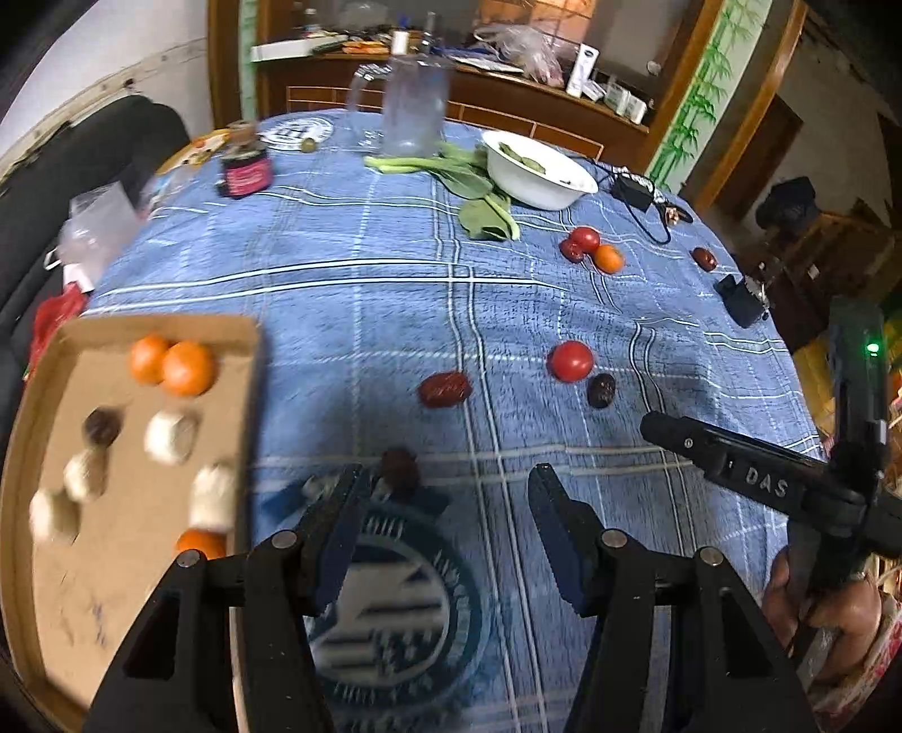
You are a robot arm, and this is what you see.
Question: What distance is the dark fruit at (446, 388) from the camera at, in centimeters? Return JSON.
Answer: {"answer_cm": 20.7}

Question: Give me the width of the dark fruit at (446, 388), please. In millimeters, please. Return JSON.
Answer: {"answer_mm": 21}

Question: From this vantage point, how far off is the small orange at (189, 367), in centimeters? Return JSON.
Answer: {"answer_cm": 16.5}

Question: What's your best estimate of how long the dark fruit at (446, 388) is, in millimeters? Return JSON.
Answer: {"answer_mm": 32}

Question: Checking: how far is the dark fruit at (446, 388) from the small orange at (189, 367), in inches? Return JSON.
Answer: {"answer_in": 6.3}

